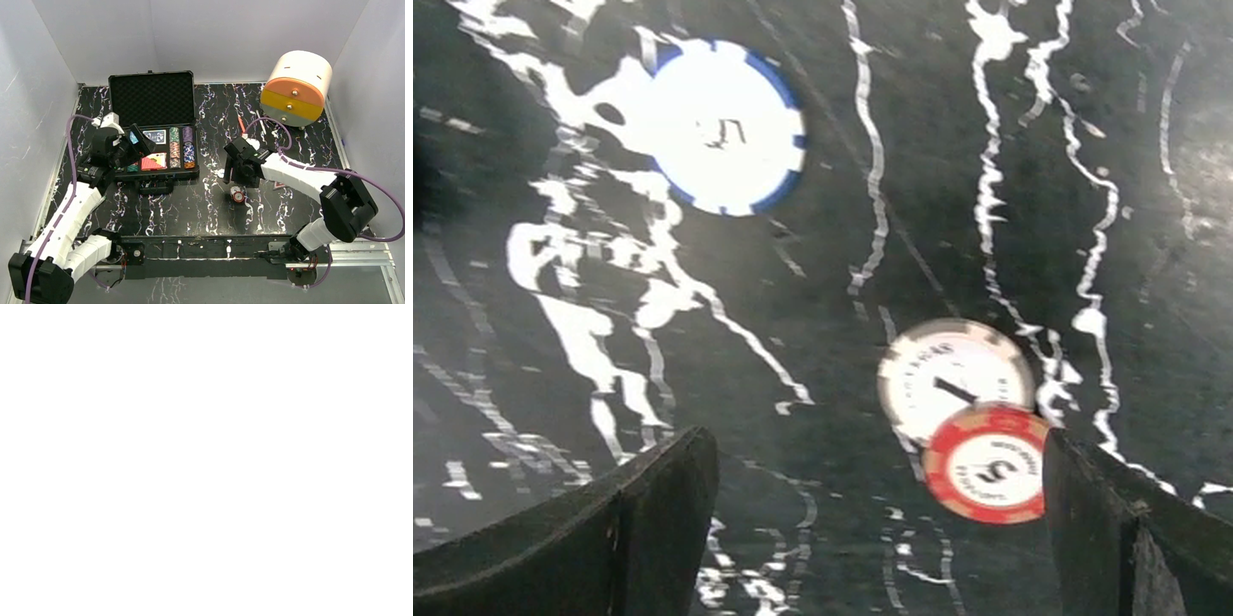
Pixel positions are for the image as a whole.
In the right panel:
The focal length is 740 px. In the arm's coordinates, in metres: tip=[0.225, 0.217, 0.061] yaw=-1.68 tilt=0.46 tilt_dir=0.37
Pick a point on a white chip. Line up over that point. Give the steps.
White chip: at (949, 372)
Going straight down, the gripper lands at: (920, 346)
Error right in the picture ≈ 0.008 m
Error up in the picture ≈ -0.007 m
Picture right, in the arm's axes = (cos(yaw), sin(yaw)) = (cos(-1.68), sin(-1.68)) = (-0.109, -0.994)
Picture up, in the arm's axes = (-sin(yaw), cos(yaw)) = (0.994, -0.109)
Move = error right * picture right + error up * picture up = 0.008 * (-0.109, -0.994) + (-0.007) * (0.994, -0.109) = (-0.008, -0.007) m
Target = tip + move = (0.225, 0.217) + (-0.008, -0.007) = (0.217, 0.210) m
Distance to move = sqrt((-0.008)^2 + (-0.007)^2) = 0.011 m
Already lined up (within 0.02 m)? 0.011 < 0.02, so yes
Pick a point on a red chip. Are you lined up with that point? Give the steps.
Red chip: at (984, 465)
Going straight down, the gripper lands at: (920, 346)
Error right in the picture ≈ 0.018 m
Error up in the picture ≈ -0.033 m
Picture right, in the arm's axes = (cos(yaw), sin(yaw)) = (cos(-1.68), sin(-1.68)) = (-0.109, -0.994)
Picture up, in the arm's axes = (-sin(yaw), cos(yaw)) = (0.994, -0.109)
Move = error right * picture right + error up * picture up = 0.018 * (-0.109, -0.994) + (-0.033) * (0.994, -0.109) = (-0.035, -0.014) m
Target = tip + move = (0.225, 0.217) + (-0.035, -0.014) = (0.190, 0.203) m
Distance to move = sqrt((-0.035)^2 + (-0.014)^2) = 0.038 m
Lined up (within 0.02 m)? 0.038 >= 0.02, so no
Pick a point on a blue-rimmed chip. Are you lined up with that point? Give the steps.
Blue-rimmed chip: at (729, 127)
Going straight down, the gripper lands at: (920, 346)
Error right in the picture ≈ -0.045 m
Error up in the picture ≈ 0.052 m
Picture right, in the arm's axes = (cos(yaw), sin(yaw)) = (cos(-1.68), sin(-1.68)) = (-0.109, -0.994)
Picture up, in the arm's axes = (-sin(yaw), cos(yaw)) = (0.994, -0.109)
Move = error right * picture right + error up * picture up = -0.045 * (-0.109, -0.994) + 0.052 * (0.994, -0.109) = (0.057, 0.039) m
Target = tip + move = (0.225, 0.217) + (0.057, 0.039) = (0.282, 0.256) m
Distance to move = sqrt(0.057^2 + 0.039^2) = 0.069 m
Lined up (within 0.02 m)? 0.069 >= 0.02, so no
